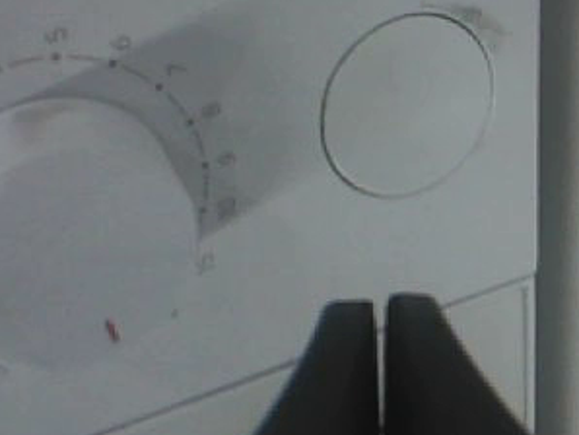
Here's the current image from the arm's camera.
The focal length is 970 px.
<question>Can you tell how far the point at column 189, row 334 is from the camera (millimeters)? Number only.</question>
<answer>177</answer>
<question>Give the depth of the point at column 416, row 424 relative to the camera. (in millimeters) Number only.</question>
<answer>90</answer>
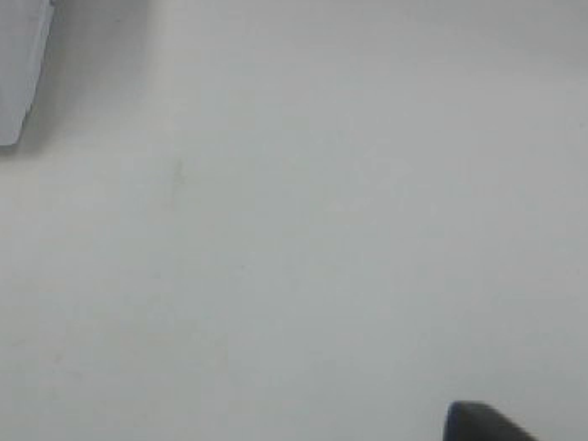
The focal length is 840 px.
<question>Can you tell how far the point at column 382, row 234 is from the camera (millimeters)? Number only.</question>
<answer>474</answer>
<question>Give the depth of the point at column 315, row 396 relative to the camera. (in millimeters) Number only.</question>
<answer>399</answer>
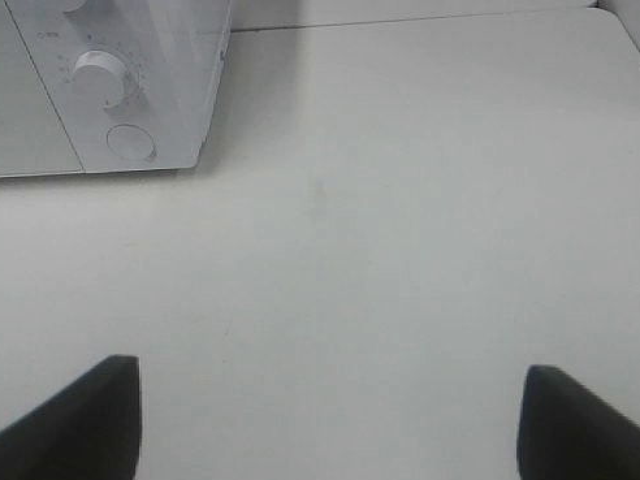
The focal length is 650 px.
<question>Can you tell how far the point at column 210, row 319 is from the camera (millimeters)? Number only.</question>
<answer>444</answer>
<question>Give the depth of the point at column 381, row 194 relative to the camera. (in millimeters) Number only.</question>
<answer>513</answer>
